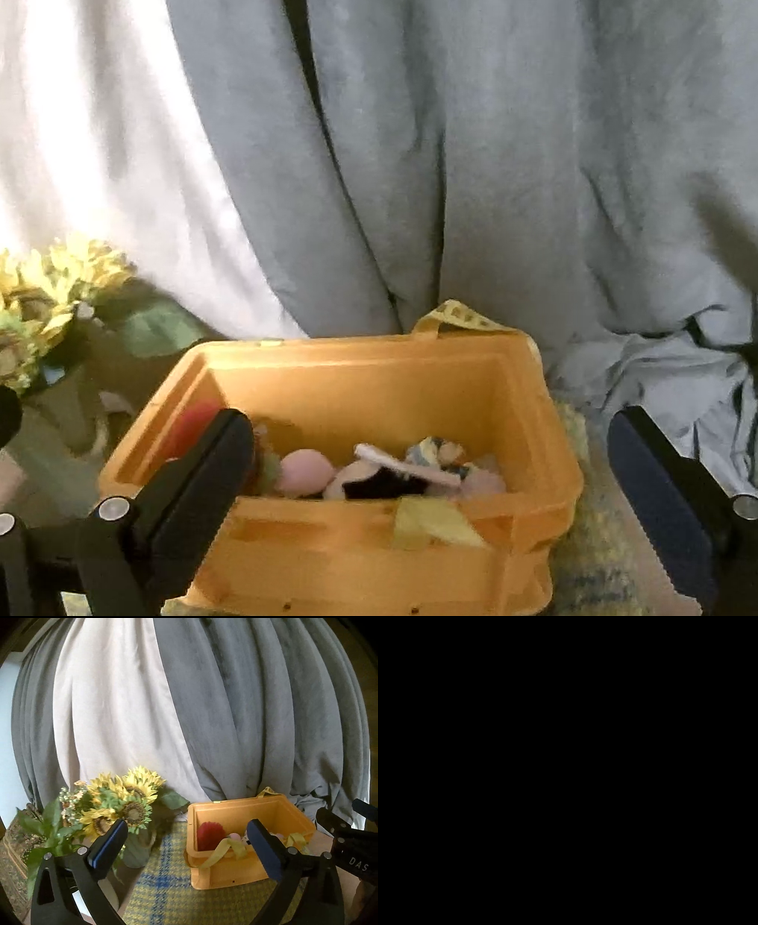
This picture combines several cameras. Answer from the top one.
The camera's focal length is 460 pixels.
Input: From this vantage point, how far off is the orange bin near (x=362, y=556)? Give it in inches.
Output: ~9.9 inches
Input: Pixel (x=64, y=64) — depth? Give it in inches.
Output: ~12.7 inches
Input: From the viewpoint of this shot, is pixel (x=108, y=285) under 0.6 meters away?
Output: Yes
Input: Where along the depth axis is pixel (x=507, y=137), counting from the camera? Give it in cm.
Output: ~30.5 centimeters
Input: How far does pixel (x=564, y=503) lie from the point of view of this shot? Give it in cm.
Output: ~20.7 centimeters
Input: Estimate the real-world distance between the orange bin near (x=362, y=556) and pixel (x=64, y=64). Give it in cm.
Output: ~48.9 centimeters
